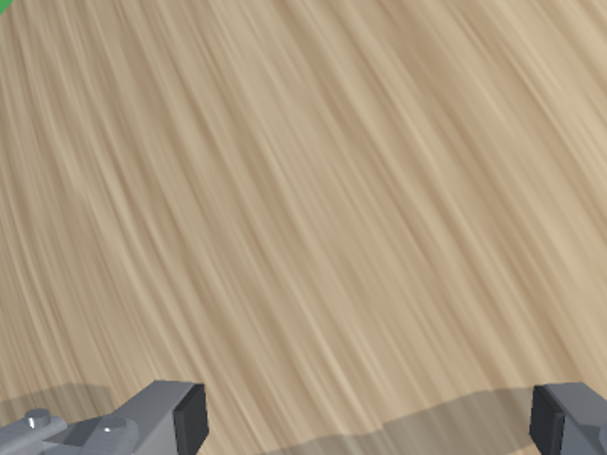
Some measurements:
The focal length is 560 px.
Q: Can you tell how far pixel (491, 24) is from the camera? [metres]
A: Roughly 0.120 m.
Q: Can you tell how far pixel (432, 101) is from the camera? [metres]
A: Roughly 0.123 m.
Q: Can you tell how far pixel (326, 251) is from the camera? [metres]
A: Roughly 0.129 m.
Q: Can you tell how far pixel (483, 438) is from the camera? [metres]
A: Roughly 0.112 m.
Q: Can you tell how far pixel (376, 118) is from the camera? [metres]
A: Roughly 0.127 m.
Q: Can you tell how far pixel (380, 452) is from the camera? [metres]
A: Roughly 0.120 m.
